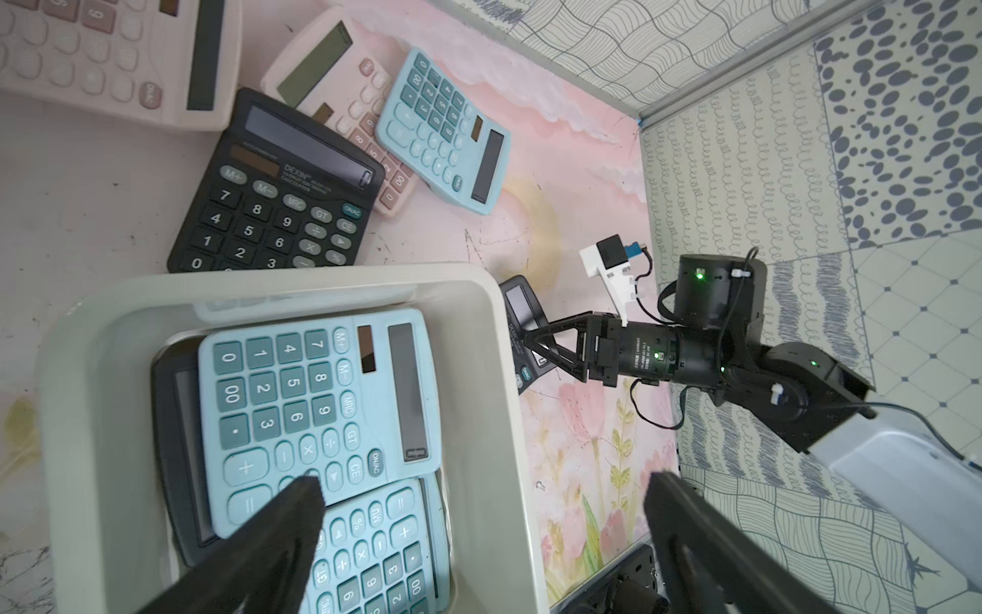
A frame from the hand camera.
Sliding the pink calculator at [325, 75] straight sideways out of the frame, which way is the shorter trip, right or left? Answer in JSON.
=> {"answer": "left"}
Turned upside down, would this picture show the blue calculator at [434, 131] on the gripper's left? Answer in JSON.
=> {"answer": "no"}
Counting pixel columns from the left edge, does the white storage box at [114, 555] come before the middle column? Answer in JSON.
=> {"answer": "yes"}
